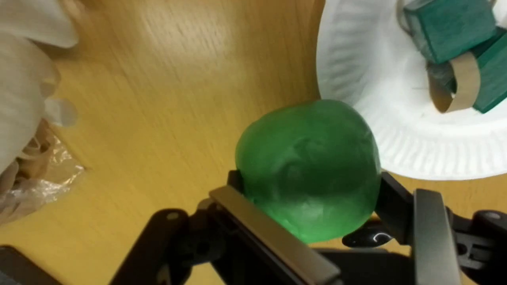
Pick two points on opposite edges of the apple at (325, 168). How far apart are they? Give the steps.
Actual span: about 6.9 cm
Edges: (243, 190), (378, 155)
Span in pixels = sqrt((378 - 243)^2 + (190 - 155)^2) = 139 px
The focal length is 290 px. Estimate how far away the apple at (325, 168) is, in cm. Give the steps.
Depth = focal length * actual span / span in pixels = 290 * 6.9 / 139 = 14.4 cm
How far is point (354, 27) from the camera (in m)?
0.184
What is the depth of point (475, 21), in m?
0.163
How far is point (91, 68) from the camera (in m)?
0.217
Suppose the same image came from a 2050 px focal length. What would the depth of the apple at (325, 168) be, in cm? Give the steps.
Depth = focal length * actual span / span in pixels = 2050 * 6.9 / 139 = 101.8 cm
